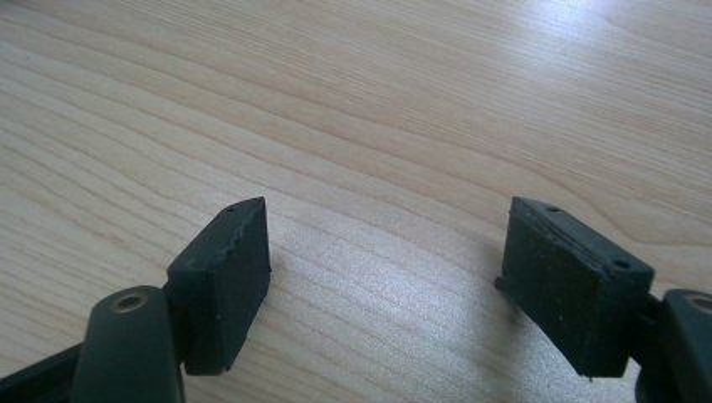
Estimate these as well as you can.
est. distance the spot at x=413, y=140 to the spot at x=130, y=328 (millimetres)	103
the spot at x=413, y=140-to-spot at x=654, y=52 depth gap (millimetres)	21
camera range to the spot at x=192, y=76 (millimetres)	148
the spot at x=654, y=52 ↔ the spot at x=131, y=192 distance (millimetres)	212
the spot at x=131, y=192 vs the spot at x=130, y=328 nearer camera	spot at x=130, y=328
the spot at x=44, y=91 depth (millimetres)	145
